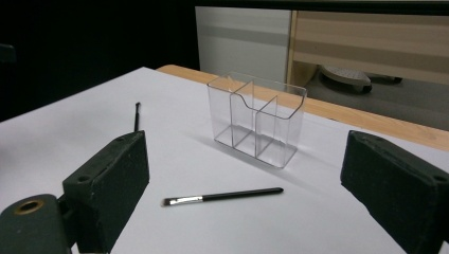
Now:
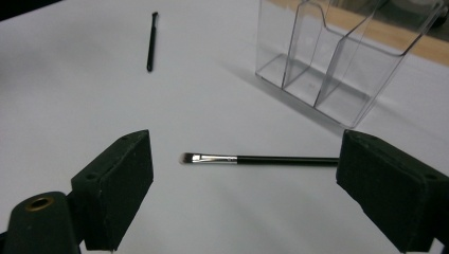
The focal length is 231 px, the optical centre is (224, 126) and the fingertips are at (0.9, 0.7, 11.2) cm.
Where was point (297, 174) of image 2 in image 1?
[246, 203]
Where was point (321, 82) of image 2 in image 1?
[254, 138]
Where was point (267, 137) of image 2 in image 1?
[224, 181]
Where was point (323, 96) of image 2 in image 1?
[260, 149]
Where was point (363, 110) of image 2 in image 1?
[285, 154]
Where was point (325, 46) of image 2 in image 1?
[253, 114]
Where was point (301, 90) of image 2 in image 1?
[247, 147]
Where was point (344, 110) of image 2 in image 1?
[276, 157]
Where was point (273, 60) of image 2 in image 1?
[226, 129]
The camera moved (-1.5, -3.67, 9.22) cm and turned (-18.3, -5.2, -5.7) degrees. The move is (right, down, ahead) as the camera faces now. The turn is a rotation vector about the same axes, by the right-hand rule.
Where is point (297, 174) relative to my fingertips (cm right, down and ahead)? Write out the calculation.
In image 1: (246, 203)
Lens distortion: small
Without the rotation = (246, 203) rotated by (18.3, 5.2, 5.7) degrees = (262, 130)
Disparity in y = 130 - 174 = -44 px
Pixels from centre = 130 - 126 = 4 px
Depth = (focal length * move down - pixels from centre * move ahead) / disparity = (231 * (-3.67) - 4 * 9.22) / (-44) = (-847.77 - 36.88) / (-44) = -884.65 / (-44) = 20.1 cm
Right of the camera = (x - centre x) * depth / focal length = (297 - 224) * 20.1 / 231 = 6.4 cm
Down from the camera = (y - centre y) * depth / focal length = (174 - 126) * 20.1 / 231 = 4.2 cm
From the fingertips = (right, down, depth) - fingertips = (6.4, 4.2, 20.1) - (0.9, 0.7, 11.2) = (5.5, 3.5, 8.9) cm
Between the fingers? no
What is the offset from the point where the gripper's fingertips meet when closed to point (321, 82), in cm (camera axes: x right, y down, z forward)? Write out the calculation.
In image 1: (254, 138)
Lens distortion: small
Without the rotation = (254, 138) rotated by (18.3, 5.2, 5.7) degrees = (280, 67)
Disparity in x = 280 - 321 = -41 px
Pixels from centre = 280 - 224 = 56 px
Depth = (focal length * move right - pixels from centre * move ahead) / disparity = (231 * (-1.5) - 56 * 9.22) / (-41) = (-346.5 - 516.32) / (-41) = -862.82 / (-41) = 21.0 cm
Right of the camera = (x - centre x) * depth / focal length = (321 - 224) * 21.0 / 231 = 8.8 cm
Down from the camera = (y - centre y) * depth / focal length = (82 - 126) * 21.0 / 231 = -4.0 cm
From the fingertips = (right, down, depth) - fingertips = (8.8, -4.0, 21.0) - (0.9, 0.7, 11.2) = (7.9, -4.7, 9.8) cm
Between the fingers? no
